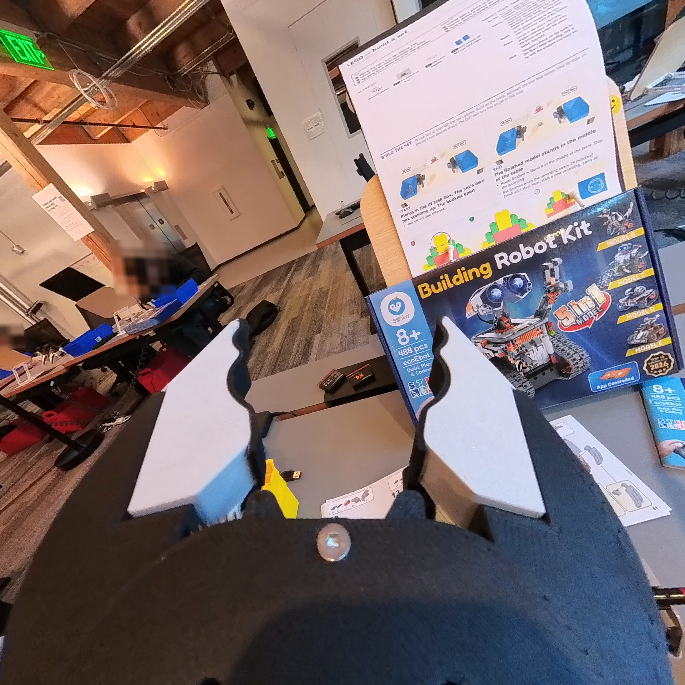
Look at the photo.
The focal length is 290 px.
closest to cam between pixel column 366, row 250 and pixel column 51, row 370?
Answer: Pixel column 51, row 370
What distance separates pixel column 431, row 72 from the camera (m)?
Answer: 0.389 m
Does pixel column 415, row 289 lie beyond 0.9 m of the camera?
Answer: No
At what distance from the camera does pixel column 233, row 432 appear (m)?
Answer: 0.075 m
